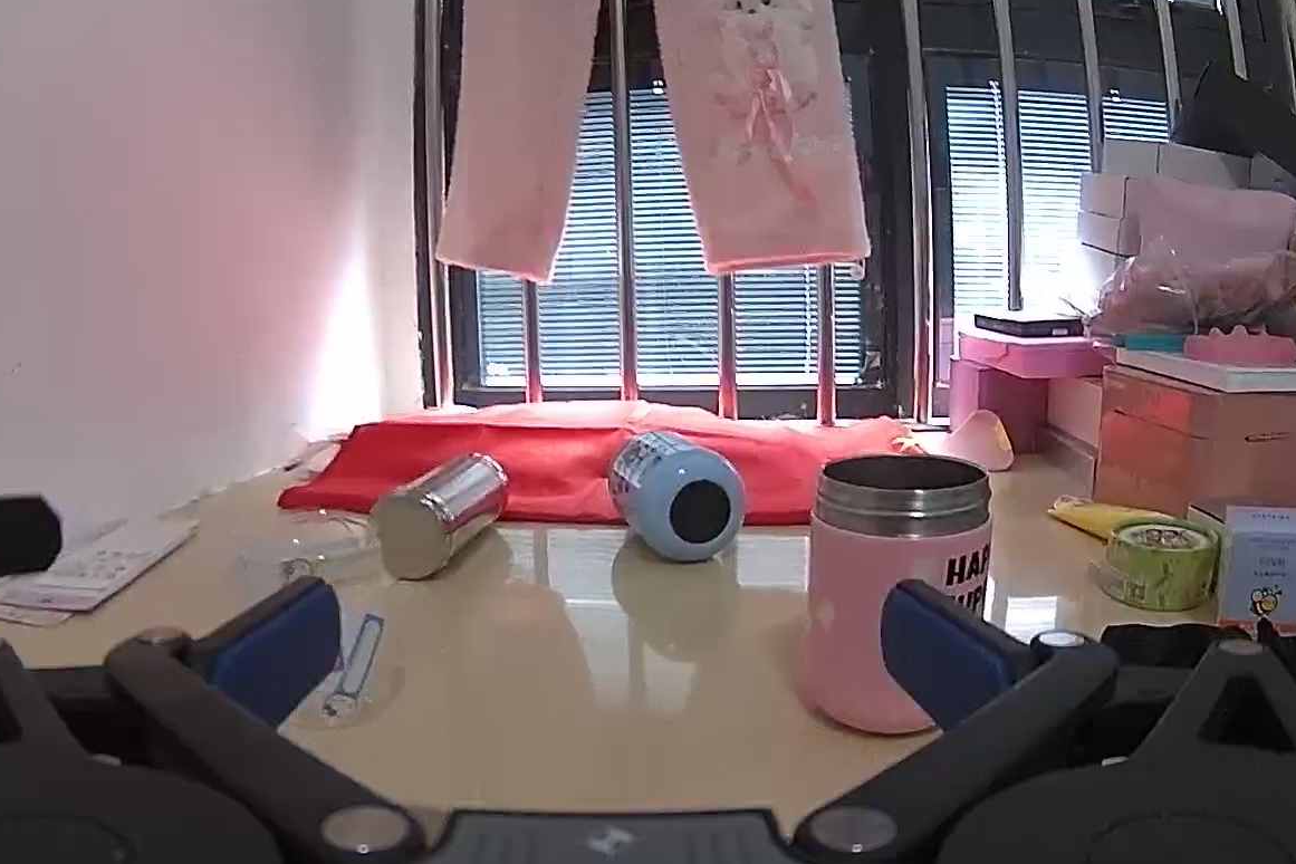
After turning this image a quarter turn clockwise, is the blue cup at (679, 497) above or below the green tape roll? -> above
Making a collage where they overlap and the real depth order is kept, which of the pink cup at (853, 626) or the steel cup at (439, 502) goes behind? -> the steel cup
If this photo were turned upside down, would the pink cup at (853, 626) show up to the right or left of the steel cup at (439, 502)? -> left
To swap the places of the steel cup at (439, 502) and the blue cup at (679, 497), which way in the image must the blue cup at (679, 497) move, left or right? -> left
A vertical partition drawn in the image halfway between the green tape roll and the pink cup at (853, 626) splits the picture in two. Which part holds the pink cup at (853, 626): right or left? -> left
